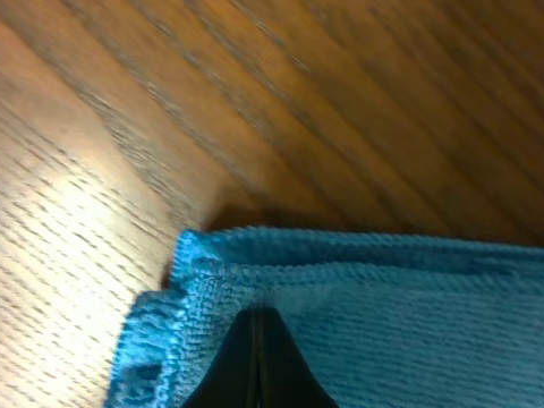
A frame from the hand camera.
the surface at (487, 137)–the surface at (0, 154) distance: 14 cm
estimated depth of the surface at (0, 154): 10 cm
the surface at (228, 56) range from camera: 10 cm
